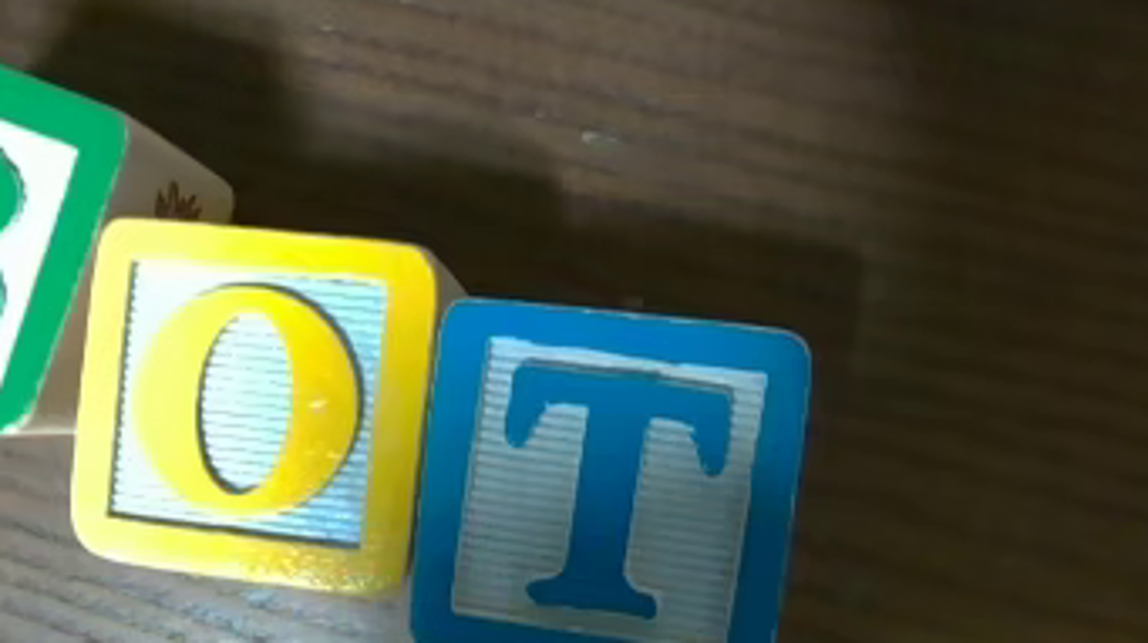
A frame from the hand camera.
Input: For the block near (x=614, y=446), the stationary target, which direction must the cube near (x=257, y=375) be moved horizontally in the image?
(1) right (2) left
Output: (1)
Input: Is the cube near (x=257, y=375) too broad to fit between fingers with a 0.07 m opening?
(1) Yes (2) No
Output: (2)
